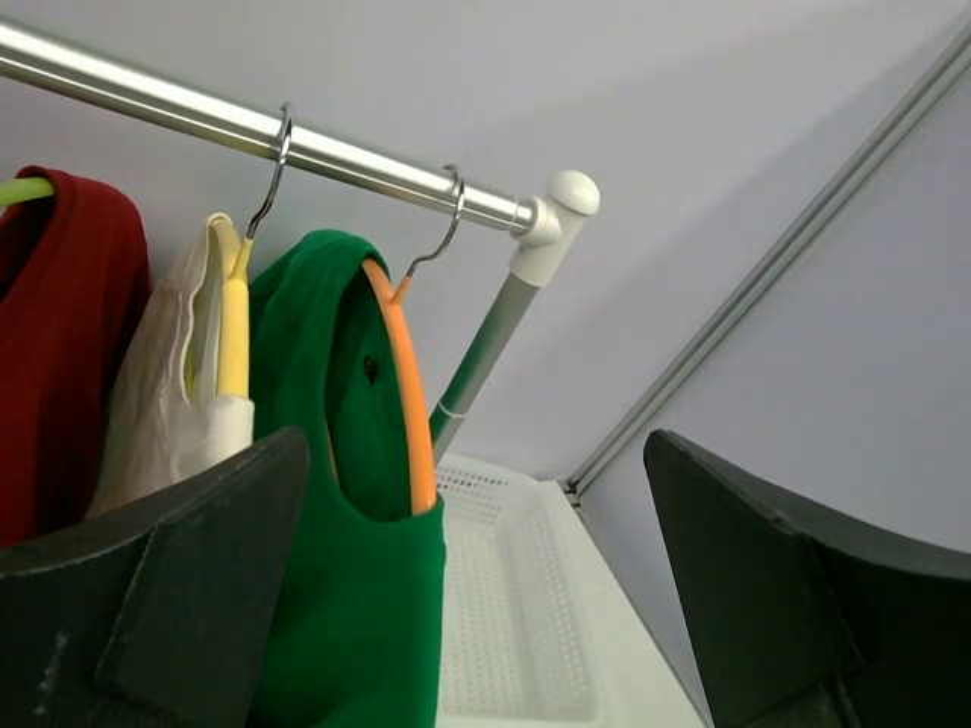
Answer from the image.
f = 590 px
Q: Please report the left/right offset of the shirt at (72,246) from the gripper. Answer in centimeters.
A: 21 centimeters left
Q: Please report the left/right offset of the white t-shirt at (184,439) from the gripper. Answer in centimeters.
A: 12 centimeters left
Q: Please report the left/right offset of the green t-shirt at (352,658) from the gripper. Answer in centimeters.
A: 6 centimeters left
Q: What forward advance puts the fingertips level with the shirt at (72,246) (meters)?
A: about 0.16 meters
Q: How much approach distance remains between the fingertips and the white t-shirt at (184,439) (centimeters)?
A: about 5 centimeters
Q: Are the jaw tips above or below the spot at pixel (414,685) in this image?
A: above
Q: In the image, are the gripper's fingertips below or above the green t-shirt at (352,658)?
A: above
